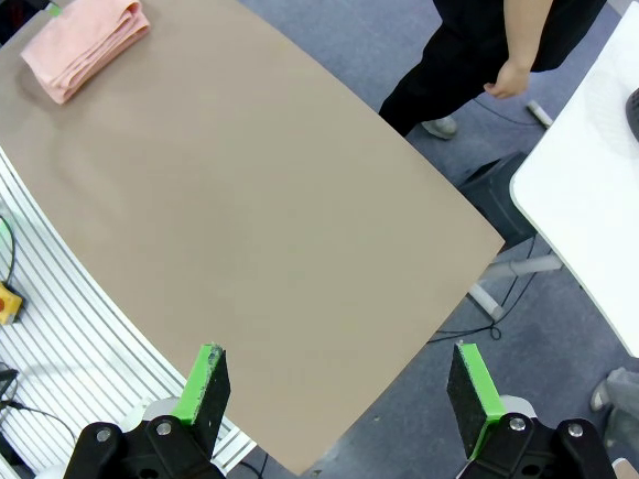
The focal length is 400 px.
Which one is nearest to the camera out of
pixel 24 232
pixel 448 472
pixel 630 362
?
pixel 24 232

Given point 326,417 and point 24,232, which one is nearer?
point 326,417

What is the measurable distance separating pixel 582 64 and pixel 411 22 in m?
1.218

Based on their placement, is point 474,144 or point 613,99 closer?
point 613,99

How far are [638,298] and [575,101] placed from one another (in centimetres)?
52.3

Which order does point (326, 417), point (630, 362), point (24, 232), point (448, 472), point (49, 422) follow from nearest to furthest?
point (326, 417)
point (49, 422)
point (24, 232)
point (448, 472)
point (630, 362)

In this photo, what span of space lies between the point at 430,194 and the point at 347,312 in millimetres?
272

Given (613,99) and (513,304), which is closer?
(613,99)

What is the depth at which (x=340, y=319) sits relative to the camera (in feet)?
2.241

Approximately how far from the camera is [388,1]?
1.826 m

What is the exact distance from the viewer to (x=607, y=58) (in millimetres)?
866

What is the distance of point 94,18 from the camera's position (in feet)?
2.211

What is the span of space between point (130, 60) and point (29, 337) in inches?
26.44

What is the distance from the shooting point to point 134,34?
0.706 metres

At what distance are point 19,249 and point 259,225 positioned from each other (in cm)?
62.6

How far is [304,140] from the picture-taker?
2.382 feet

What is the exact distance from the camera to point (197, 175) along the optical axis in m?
0.696

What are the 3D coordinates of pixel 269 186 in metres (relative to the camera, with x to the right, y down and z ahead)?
(-0.090, -0.095, 0.706)

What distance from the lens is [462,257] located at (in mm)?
724

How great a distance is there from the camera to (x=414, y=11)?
6.012 feet

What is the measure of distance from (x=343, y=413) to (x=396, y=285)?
0.813 feet

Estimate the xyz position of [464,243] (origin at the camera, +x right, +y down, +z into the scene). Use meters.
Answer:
(0.276, 0.007, 0.728)

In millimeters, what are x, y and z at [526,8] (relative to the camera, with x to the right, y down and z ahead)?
(381, -434, 584)
